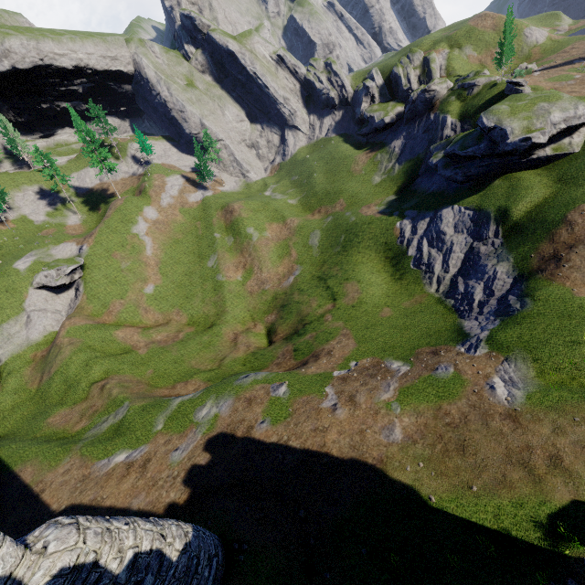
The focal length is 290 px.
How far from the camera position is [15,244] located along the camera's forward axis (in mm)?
52531

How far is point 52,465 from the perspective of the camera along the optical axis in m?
24.3

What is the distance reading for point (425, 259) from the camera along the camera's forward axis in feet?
125

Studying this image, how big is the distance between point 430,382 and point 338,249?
2870 centimetres

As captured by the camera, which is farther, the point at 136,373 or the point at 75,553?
the point at 136,373

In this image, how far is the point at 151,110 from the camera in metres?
73.3

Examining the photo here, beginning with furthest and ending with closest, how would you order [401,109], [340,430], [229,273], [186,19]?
[186,19] → [401,109] → [229,273] → [340,430]

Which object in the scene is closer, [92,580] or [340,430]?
[92,580]

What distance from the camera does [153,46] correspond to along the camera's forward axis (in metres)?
70.8

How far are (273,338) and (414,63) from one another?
63.2 m

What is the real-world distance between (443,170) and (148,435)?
48.1m

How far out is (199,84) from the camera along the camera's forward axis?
237 feet

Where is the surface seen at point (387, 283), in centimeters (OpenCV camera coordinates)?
(1284, -118, 3969)

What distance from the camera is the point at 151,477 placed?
21391 millimetres

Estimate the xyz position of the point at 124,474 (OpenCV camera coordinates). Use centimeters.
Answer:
(-1269, 1379, 2212)

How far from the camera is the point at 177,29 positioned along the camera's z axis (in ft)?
249

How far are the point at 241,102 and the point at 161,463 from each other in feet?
268

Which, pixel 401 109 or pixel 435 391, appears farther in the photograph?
pixel 401 109

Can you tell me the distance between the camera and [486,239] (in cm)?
3356

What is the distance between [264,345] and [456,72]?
6296 centimetres

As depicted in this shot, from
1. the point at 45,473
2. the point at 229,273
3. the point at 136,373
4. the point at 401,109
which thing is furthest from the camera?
the point at 401,109

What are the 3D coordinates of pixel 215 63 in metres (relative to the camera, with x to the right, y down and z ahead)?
(-19.41, -57.54, 73.50)

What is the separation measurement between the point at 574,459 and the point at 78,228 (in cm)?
7563
